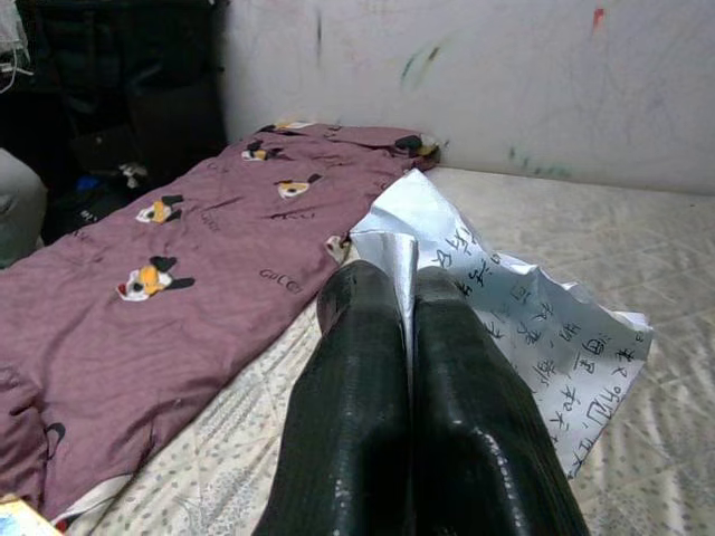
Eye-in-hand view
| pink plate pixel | no pink plate in view |
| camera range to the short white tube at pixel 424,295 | no short white tube in view |
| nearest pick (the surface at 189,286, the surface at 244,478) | the surface at 244,478 |
